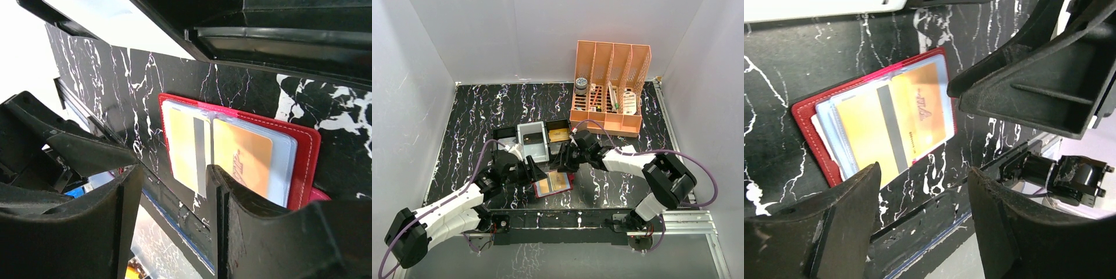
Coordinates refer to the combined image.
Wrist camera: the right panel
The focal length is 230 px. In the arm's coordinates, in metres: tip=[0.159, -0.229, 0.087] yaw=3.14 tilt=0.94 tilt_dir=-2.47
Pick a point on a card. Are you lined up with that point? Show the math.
Card: pixel (898, 116)
Spot straight below the gripper: (868, 146)
Gap right in the image ~ 0.033 m
Gap up in the image ~ 0.020 m
Image right, in the arm's axes = (cos(yaw), sin(yaw)) = (cos(3.14), sin(3.14)) = (-1.000, 0.002)
Image up, in the arm's axes = (-sin(yaw), cos(yaw)) = (-0.002, -1.000)
Move = gap right * image right + gap up * image up = 0.033 * (-1.000, 0.002) + 0.020 * (-0.002, -1.000) = (-0.033, -0.020) m
New position = tip + move = (0.159, -0.229) + (-0.033, -0.020) = (0.126, -0.249) m
Length of the move = sqrt((-0.033)**2 + (-0.020)**2) = 0.039 m
Lined up (within 0.02 m)? 0.039 >= 0.02, so no
